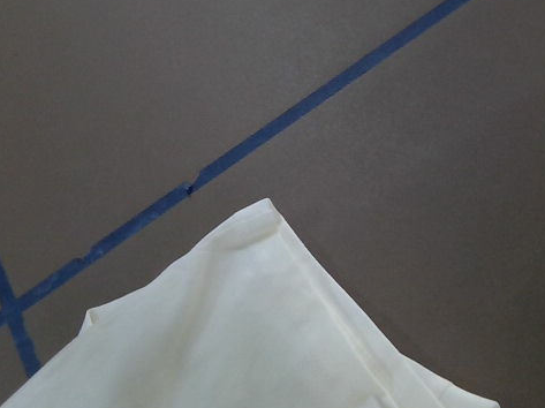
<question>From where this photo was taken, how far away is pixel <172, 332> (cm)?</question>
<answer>Its depth is about 28.2 cm.</answer>
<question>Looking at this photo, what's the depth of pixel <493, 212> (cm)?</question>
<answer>Looks like 27.3 cm.</answer>
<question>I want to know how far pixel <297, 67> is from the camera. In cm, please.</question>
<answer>The depth is 34.2 cm.</answer>
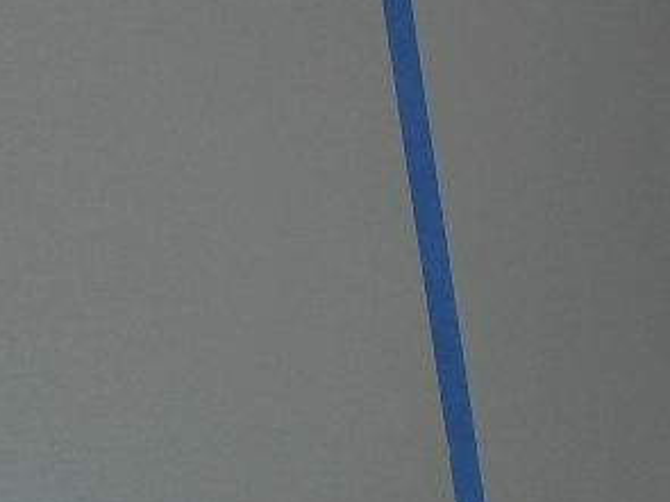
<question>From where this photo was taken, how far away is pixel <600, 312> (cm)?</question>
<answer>Its depth is about 37.0 cm.</answer>
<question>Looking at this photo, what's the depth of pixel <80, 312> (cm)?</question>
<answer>Looks like 37.6 cm.</answer>
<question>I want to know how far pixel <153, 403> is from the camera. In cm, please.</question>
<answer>The depth is 37.8 cm.</answer>
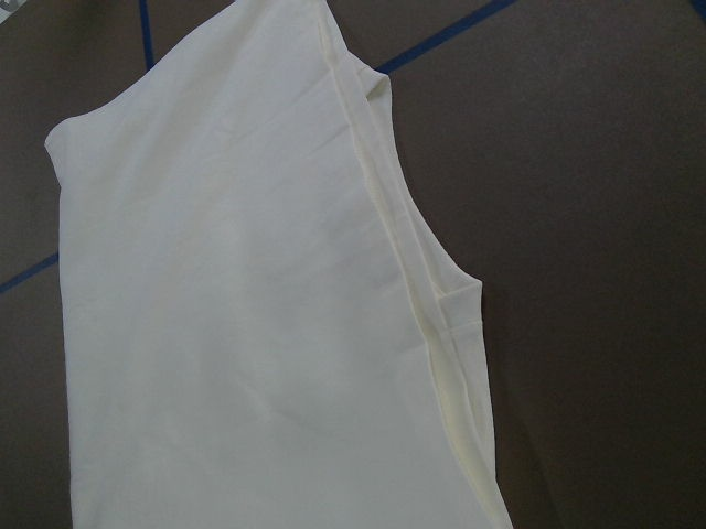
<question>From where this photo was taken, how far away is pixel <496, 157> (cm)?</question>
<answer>Its depth is about 31.4 cm.</answer>
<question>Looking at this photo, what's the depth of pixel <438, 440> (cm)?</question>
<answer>Looks like 28.1 cm.</answer>
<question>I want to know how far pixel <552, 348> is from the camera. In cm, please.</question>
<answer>The depth is 27.1 cm.</answer>
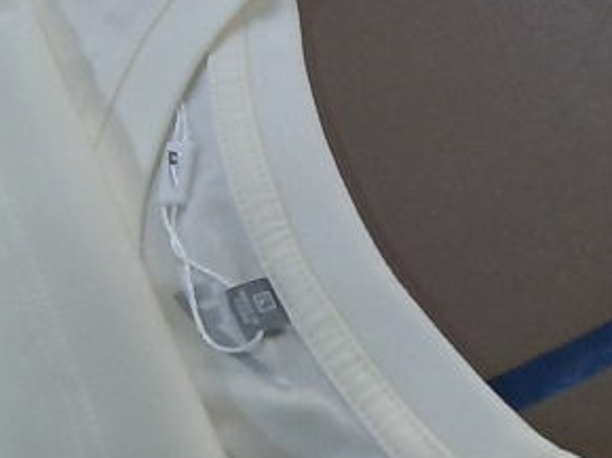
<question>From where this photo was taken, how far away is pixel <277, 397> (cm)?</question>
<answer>Its depth is about 24.5 cm.</answer>
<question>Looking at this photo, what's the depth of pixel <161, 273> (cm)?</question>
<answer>Looks like 26.9 cm.</answer>
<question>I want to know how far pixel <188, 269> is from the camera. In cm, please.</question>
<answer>The depth is 26.6 cm.</answer>
